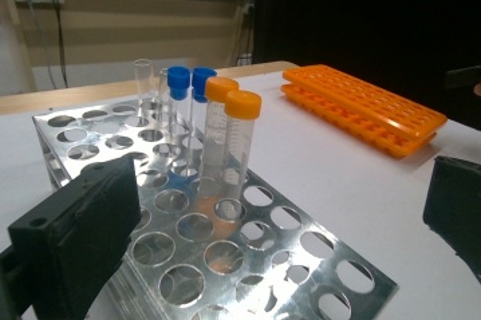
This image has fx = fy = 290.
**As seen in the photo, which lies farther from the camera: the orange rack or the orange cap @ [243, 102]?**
Between the orange rack and the orange cap @ [243, 102], the more distant from the lens is the orange rack.

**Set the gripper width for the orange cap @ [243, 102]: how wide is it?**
The estimated width of the orange cap @ [243, 102] is 2.0cm.

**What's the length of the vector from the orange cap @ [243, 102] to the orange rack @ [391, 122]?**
Measured in 3D, the distance from the orange cap @ [243, 102] to the orange rack @ [391, 122] is 29.9cm.

